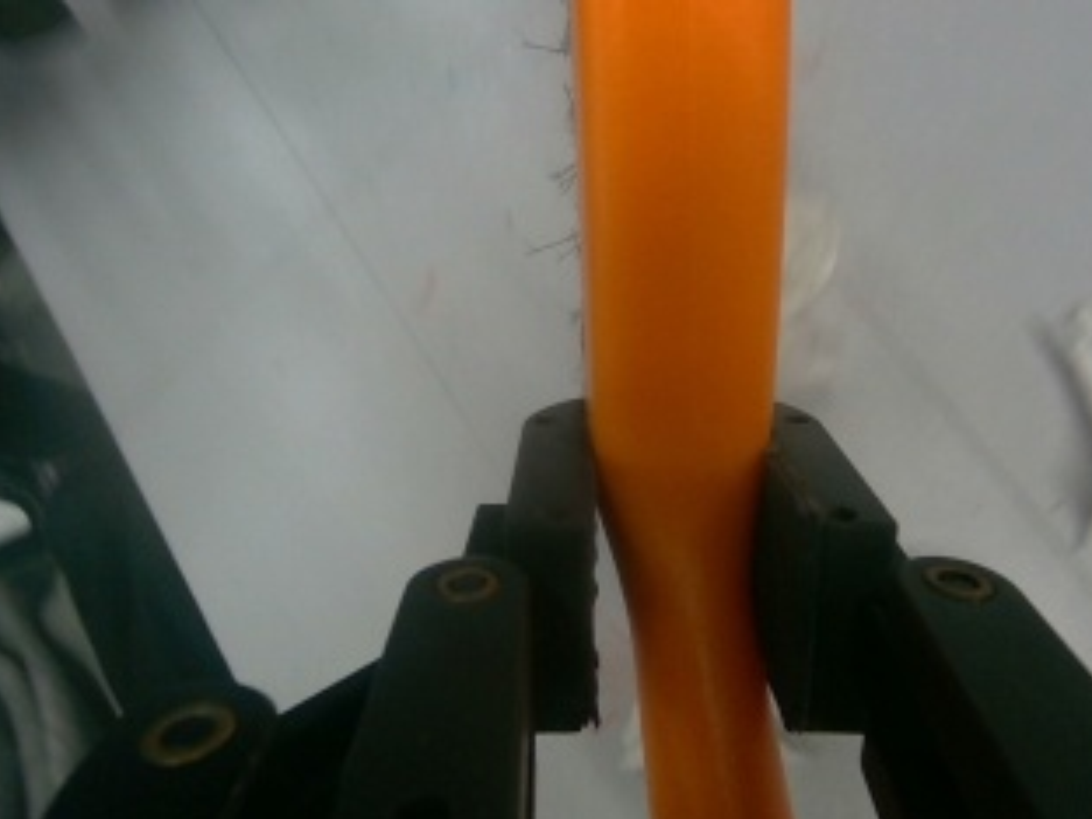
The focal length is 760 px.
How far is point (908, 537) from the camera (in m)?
0.156
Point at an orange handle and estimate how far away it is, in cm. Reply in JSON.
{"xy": [684, 61], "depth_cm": 8.0}
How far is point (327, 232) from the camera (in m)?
0.209
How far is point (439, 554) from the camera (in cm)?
19.6
